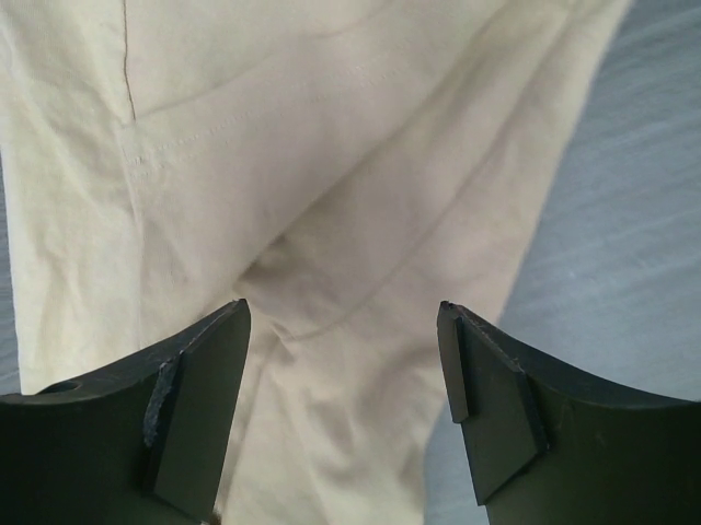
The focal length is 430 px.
Which is nearest the camera out of pixel (31,363) and pixel (232,111)?
1) pixel (232,111) 2) pixel (31,363)
1
Which is nearest the camera out of pixel (37,337) and pixel (549,304)?
1) pixel (37,337) 2) pixel (549,304)
2
Which is nearest the camera out of pixel (230,445) and pixel (641,199)?
1) pixel (230,445) 2) pixel (641,199)
2
